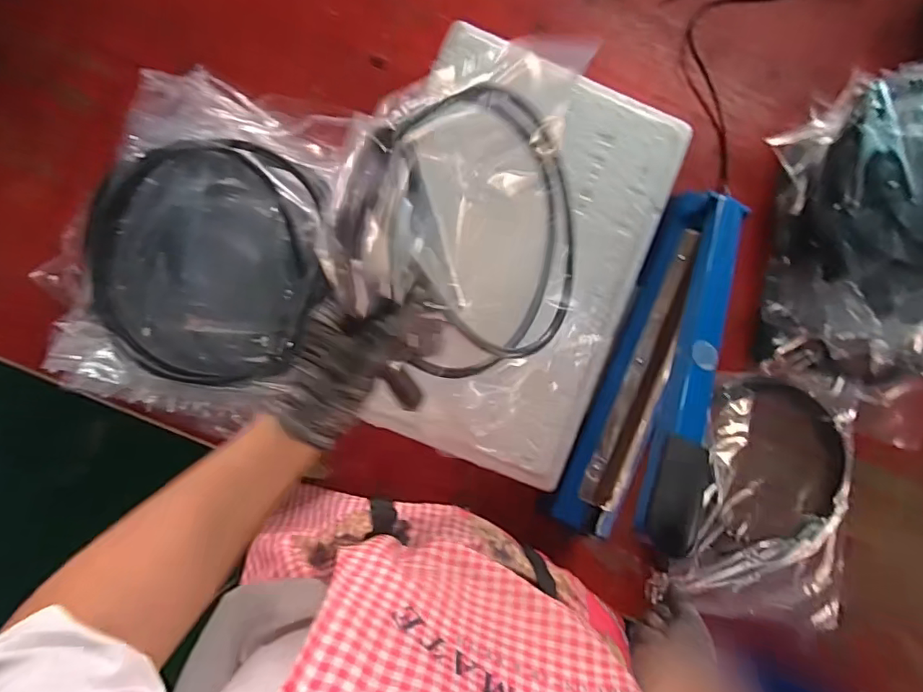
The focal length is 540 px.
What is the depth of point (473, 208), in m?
0.398
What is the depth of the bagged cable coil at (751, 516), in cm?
63.5
